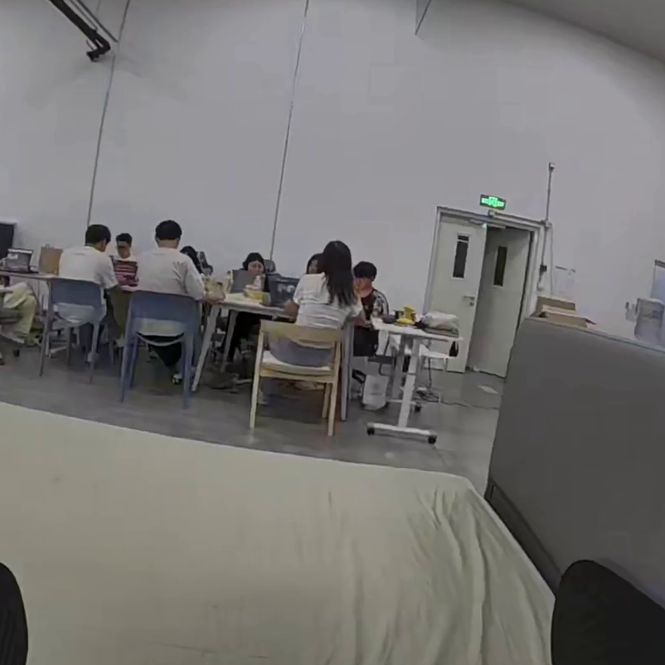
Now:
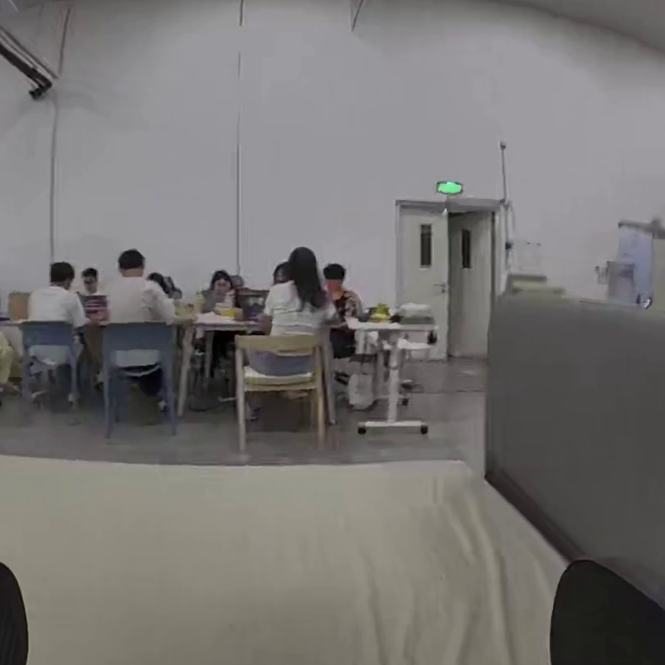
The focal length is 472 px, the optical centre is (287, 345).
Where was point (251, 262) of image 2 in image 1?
[285, 249]
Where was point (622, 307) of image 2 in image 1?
[646, 347]
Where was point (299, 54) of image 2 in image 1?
[360, 49]
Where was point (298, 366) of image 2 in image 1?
[318, 359]
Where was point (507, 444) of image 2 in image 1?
[510, 464]
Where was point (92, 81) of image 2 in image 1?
[151, 50]
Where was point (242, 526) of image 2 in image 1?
[242, 506]
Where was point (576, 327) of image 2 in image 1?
[596, 360]
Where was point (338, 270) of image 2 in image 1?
[369, 269]
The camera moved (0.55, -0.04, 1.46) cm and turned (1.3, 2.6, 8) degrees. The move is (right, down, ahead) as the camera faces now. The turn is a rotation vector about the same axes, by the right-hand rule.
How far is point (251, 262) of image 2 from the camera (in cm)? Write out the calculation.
Match in image 1: (285, 249)
Lens distortion: small
Without the rotation = (285, 249) rotated by (-1.3, -2.6, -8) degrees = (251, 263)
Shift in y = 263 - 262 = 1 px, too small to triangulate
Depth ~ 602.2 cm
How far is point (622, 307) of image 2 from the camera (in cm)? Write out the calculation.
Match in image 1: (646, 347)
Lens distortion: too large to triangulate
Depth ~ 67.9 cm
